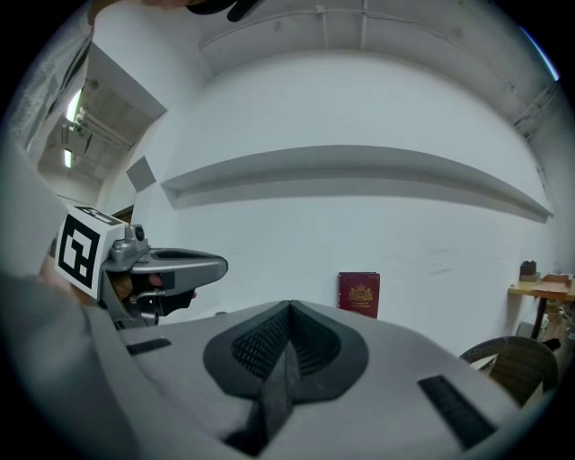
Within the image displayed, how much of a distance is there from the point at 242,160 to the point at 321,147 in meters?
0.371

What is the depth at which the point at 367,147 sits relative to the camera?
46.4cm

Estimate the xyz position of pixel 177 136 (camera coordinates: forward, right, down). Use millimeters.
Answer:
(757, -887, -768)

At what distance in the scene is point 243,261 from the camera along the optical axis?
647mm

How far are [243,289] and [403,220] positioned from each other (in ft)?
2.771

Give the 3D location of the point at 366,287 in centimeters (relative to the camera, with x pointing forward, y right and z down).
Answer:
(46.9, 30.1, 21.7)

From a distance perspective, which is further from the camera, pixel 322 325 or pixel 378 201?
pixel 378 201

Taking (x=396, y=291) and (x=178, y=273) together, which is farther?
(x=396, y=291)

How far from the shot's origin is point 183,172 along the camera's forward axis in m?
0.647

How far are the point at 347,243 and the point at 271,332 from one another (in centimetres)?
55.8

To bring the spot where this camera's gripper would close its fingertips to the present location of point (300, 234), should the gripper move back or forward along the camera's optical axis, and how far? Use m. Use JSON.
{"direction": "forward", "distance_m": 0.508}

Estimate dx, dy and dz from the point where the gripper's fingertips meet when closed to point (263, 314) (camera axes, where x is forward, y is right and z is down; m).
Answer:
(-0.028, -0.009, 0.000)

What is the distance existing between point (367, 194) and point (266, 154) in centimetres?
50.4

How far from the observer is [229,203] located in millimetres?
717

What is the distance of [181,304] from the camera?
130 millimetres

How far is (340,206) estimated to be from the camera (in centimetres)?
59.6

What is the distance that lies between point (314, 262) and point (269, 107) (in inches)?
33.83

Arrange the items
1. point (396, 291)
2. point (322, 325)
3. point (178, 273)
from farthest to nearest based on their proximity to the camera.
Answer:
point (396, 291) → point (178, 273) → point (322, 325)

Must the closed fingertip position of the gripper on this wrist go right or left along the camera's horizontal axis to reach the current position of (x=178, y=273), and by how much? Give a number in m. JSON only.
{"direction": "left", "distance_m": 0.106}

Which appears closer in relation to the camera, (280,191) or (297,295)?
(297,295)

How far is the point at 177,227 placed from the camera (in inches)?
31.04

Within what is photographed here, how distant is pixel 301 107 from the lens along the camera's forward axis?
0.549 m

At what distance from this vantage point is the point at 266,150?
53.8cm

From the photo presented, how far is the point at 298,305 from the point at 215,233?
0.747m

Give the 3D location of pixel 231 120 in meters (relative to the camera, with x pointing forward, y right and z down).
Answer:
(0.631, -0.341, -0.661)

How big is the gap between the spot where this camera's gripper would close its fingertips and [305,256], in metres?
0.497

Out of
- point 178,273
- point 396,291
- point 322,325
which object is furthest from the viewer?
point 396,291
